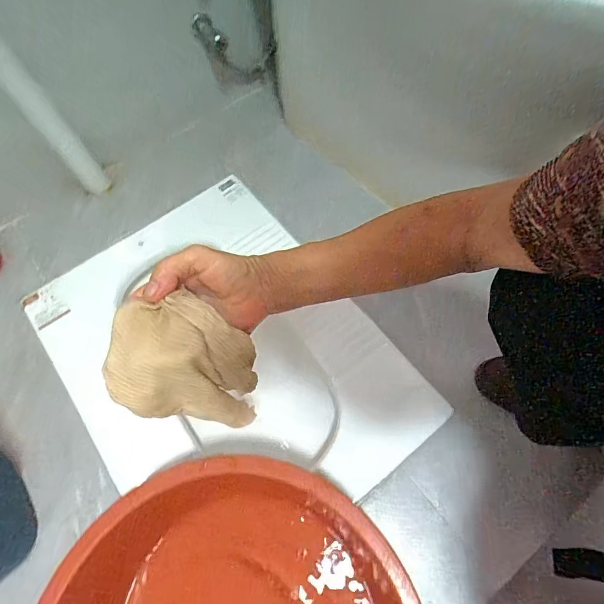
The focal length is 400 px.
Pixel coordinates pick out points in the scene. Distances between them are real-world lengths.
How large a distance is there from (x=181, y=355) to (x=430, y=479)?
0.419 m

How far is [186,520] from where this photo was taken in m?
0.495

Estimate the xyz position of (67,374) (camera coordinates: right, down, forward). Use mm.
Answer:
(-361, 111, 608)

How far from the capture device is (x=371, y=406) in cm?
58.5

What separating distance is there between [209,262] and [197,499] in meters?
0.345

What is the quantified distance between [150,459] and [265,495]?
176 millimetres

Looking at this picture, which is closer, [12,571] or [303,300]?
[303,300]

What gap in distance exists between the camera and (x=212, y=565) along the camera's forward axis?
490 millimetres

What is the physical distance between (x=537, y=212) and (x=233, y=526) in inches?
19.09

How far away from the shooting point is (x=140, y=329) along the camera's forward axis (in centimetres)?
29.2

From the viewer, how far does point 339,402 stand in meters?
0.588

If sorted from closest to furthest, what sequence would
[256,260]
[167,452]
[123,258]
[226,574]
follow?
[256,260] < [226,574] < [167,452] < [123,258]

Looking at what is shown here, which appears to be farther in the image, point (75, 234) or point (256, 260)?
point (75, 234)

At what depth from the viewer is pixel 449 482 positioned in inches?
21.18

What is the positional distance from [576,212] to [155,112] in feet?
2.457

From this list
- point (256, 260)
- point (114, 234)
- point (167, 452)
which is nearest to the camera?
point (256, 260)

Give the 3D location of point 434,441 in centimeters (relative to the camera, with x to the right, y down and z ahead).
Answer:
(18.5, 19.5, 55.6)

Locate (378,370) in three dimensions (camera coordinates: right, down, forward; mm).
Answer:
(116, 105, 604)

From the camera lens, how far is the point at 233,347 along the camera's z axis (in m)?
0.301

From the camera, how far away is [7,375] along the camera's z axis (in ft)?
1.959

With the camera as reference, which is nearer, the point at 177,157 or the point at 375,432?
the point at 375,432

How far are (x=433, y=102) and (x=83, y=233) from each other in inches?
25.71

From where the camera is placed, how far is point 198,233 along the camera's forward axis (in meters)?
0.733
